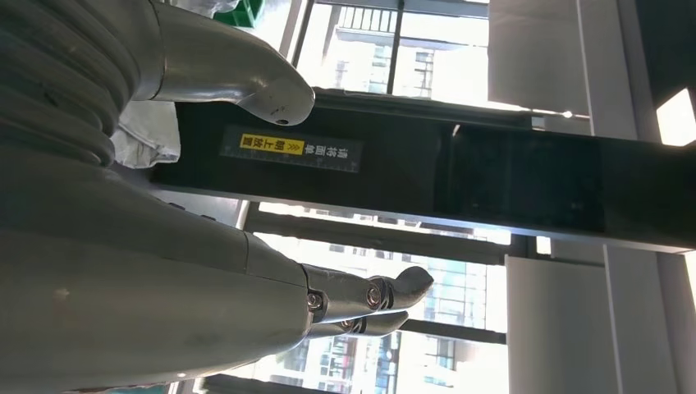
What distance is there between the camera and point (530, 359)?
5.226 feet

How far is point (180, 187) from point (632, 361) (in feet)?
6.068

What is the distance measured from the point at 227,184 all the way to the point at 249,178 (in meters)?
0.031

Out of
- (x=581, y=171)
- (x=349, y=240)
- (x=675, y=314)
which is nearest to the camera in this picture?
(x=581, y=171)

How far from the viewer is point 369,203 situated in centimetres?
44.0

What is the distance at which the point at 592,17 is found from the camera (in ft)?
5.536

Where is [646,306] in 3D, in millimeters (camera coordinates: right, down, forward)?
(1296, 461, 1515)

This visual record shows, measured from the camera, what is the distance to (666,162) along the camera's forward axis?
411 millimetres

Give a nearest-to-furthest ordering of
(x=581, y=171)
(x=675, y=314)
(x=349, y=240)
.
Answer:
(x=581, y=171) < (x=675, y=314) < (x=349, y=240)

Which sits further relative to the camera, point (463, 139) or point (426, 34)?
point (426, 34)

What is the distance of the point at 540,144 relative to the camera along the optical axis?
0.425 metres

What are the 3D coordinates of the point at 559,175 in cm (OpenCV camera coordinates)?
(25.2, -3.0, 41.7)

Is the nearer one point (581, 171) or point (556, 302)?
point (581, 171)

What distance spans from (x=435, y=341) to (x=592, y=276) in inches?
34.09

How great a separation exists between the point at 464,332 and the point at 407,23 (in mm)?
1975

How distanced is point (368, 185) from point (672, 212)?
0.351m

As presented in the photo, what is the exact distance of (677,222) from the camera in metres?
0.398

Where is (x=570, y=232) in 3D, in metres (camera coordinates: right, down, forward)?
(0.258, 0.037, 0.405)

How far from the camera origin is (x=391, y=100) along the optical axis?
1.922 m

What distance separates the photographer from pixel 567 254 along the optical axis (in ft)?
5.810

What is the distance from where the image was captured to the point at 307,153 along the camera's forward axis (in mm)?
462

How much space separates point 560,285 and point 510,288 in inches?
9.16

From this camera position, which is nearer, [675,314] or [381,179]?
[381,179]
